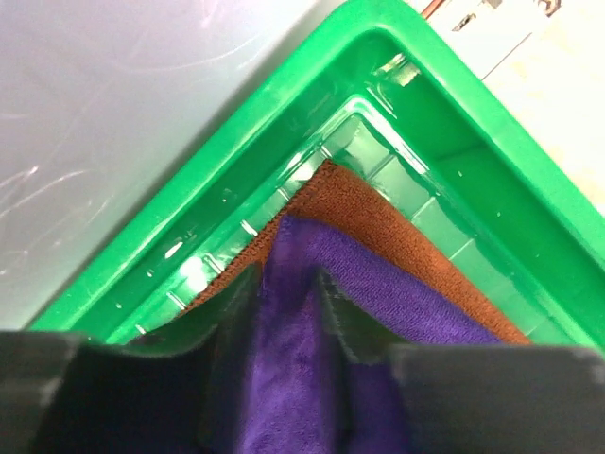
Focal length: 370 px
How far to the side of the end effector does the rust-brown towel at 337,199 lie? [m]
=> 0.021 meters right
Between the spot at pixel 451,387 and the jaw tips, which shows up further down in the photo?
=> the spot at pixel 451,387
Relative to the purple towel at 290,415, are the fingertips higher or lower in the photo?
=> higher
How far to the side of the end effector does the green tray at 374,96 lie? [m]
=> 0.037 meters right
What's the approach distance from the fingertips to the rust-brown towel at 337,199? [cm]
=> approx. 2.8 centimeters
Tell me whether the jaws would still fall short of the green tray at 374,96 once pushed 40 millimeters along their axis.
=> yes
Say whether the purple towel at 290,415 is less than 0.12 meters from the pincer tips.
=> yes
